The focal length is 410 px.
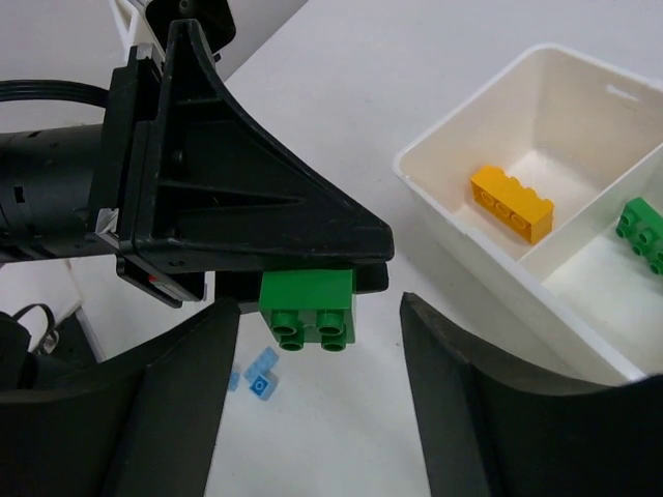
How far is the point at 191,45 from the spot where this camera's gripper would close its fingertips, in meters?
0.111

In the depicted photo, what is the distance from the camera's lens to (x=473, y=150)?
31.2 cm

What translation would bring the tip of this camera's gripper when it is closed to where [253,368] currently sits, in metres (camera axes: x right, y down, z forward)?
(-0.064, 0.081, 0.203)

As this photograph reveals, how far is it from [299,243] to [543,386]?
0.287 ft

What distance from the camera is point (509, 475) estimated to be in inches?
2.53

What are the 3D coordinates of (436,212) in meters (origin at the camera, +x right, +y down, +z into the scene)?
(0.065, -0.024, 0.257)

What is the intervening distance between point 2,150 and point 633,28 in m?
0.484

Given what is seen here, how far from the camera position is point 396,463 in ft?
0.909

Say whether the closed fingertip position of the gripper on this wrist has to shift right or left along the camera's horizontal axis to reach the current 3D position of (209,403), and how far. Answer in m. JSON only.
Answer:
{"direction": "left", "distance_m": 0.030}

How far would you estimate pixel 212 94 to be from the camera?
15.2 cm

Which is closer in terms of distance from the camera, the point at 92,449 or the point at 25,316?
the point at 92,449

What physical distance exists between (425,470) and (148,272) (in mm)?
224

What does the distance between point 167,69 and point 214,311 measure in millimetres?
92

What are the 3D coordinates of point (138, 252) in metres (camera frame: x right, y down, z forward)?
(-0.061, 0.000, 0.127)

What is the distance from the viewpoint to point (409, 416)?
0.946 ft

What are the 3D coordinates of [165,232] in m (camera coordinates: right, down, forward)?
(-0.054, -0.006, 0.131)

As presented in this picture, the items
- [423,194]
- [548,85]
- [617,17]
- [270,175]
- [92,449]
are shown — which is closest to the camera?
[92,449]

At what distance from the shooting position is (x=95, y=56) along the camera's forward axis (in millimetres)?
551

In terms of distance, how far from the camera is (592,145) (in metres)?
0.298

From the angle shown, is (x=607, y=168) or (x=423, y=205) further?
(x=607, y=168)

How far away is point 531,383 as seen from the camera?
7.0 centimetres

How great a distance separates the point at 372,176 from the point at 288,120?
157 millimetres

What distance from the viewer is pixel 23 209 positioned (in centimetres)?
15.4

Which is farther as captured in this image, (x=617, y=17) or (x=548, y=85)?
(x=617, y=17)

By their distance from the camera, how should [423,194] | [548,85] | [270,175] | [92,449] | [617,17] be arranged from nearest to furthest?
[92,449] → [270,175] → [423,194] → [548,85] → [617,17]

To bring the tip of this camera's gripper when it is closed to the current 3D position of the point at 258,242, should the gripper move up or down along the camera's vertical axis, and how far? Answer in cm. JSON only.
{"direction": "up", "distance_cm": 2.2}

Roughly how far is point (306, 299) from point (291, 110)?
41.9 centimetres
